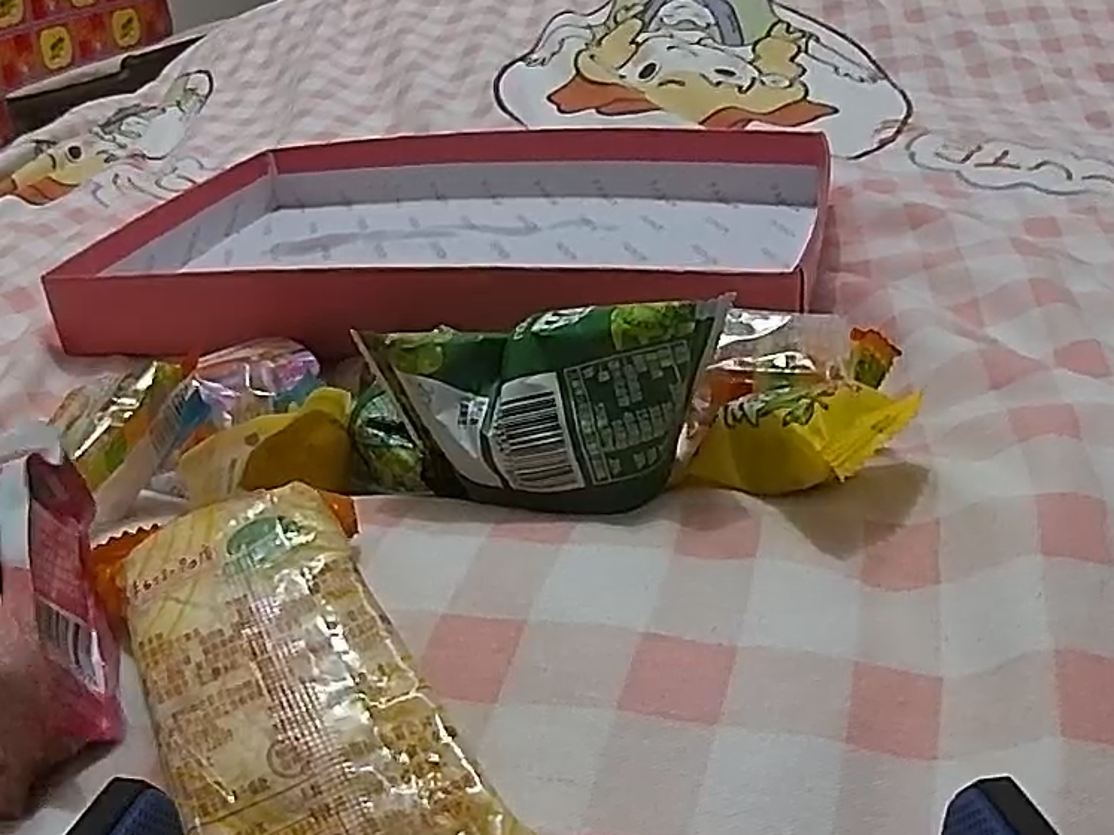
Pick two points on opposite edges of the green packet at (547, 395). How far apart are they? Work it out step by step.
Physical span ≈ 3.8 cm
Endpoints: (541, 316), (558, 512)
Apparent span = sqrt((558 - 541)^2 + (512 - 316)^2) = 197 px
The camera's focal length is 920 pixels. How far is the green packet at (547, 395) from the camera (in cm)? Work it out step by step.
Distance = focal length * physical span / apparent span = 920 * 3.8 / 197 = 17.7 cm
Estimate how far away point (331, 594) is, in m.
0.137
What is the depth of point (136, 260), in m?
0.359
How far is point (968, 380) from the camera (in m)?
0.206
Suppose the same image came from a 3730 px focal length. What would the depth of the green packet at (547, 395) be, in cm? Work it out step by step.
Distance = focal length * physical span / apparent span = 3730 * 3.8 / 197 = 71.9 cm
